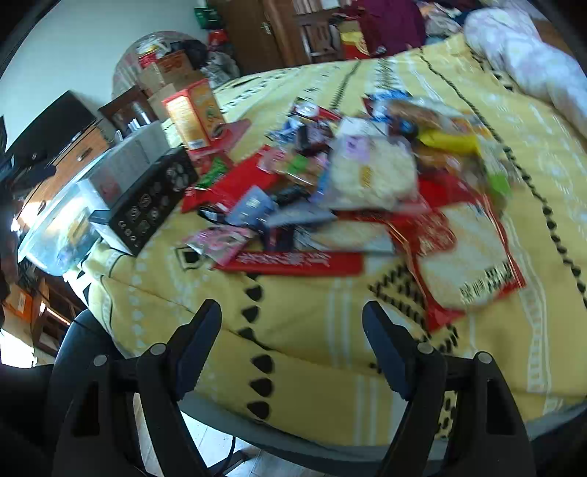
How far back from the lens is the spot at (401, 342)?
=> The spot at (401, 342) has a depth from the camera of 7.2 cm.
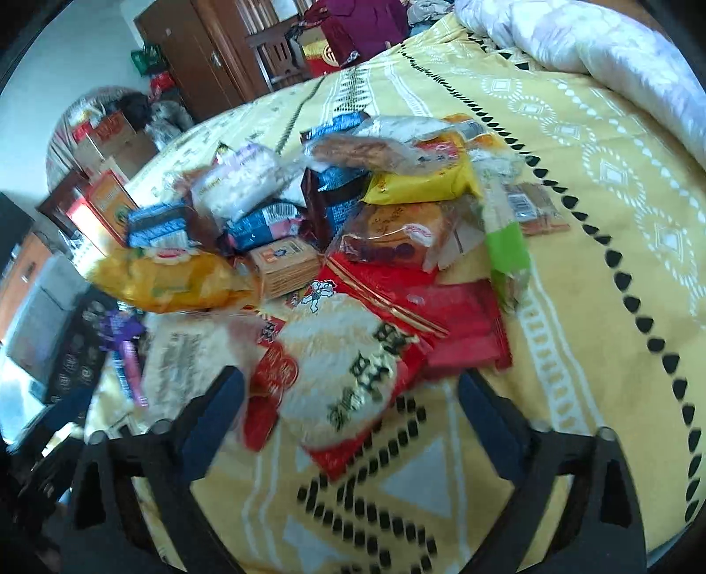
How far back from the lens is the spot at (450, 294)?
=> The spot at (450, 294) has a depth from the camera of 13.4 cm.
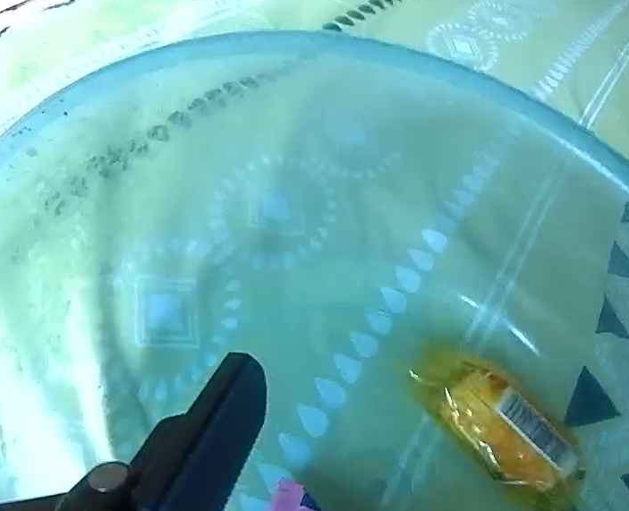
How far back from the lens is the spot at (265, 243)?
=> The spot at (265, 243) has a depth from the camera of 31.0 cm.
